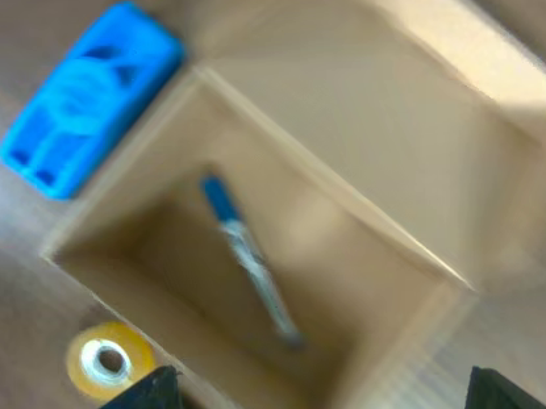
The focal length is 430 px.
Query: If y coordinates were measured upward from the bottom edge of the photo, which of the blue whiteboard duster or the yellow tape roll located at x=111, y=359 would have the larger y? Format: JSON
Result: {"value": "the blue whiteboard duster"}
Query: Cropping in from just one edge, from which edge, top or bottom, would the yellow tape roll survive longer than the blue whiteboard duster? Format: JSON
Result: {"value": "top"}
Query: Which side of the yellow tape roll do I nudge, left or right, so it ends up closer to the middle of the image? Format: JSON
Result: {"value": "left"}
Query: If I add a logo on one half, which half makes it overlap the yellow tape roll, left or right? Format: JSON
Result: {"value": "left"}
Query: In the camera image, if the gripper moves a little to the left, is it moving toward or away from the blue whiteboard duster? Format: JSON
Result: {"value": "toward"}
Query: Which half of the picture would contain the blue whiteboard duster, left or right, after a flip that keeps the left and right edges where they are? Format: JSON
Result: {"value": "left"}
